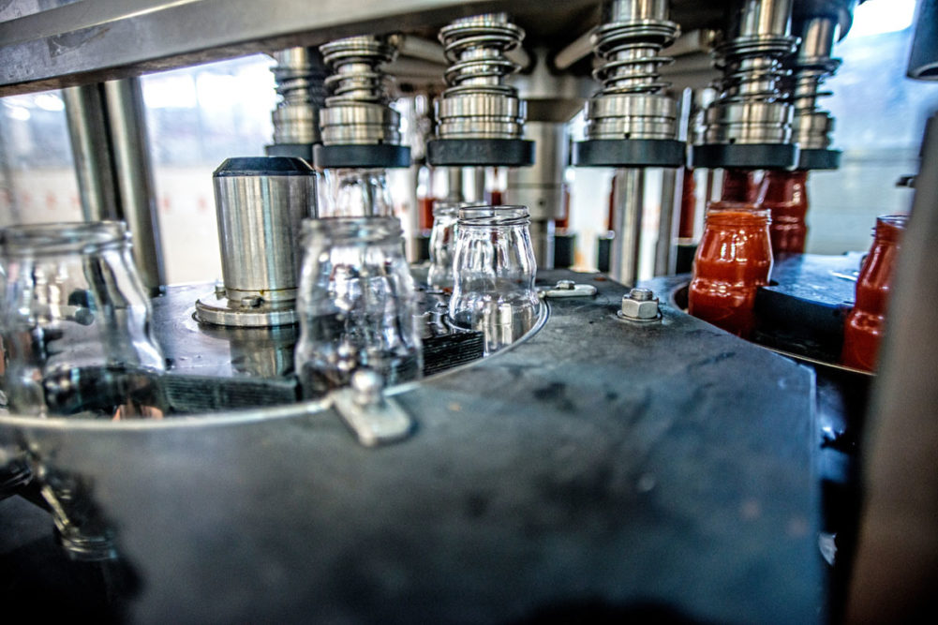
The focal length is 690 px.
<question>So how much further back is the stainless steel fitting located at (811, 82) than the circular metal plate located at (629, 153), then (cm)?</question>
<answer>About 14.2 cm</answer>
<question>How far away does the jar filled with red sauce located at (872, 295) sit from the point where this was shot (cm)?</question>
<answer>About 42.4 cm</answer>
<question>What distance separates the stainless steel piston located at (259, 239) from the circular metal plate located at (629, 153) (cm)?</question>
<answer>About 26.4 cm</answer>
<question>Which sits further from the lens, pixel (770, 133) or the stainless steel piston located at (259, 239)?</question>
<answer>Pixel (770, 133)</answer>
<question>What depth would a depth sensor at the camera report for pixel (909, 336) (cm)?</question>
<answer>About 26.8 cm</answer>
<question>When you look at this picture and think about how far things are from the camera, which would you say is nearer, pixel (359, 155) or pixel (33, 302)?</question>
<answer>Pixel (33, 302)</answer>
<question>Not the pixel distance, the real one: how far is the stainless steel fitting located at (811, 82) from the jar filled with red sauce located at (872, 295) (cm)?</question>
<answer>About 30.2 cm</answer>
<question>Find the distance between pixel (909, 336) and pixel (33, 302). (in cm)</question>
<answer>About 40.1 cm</answer>
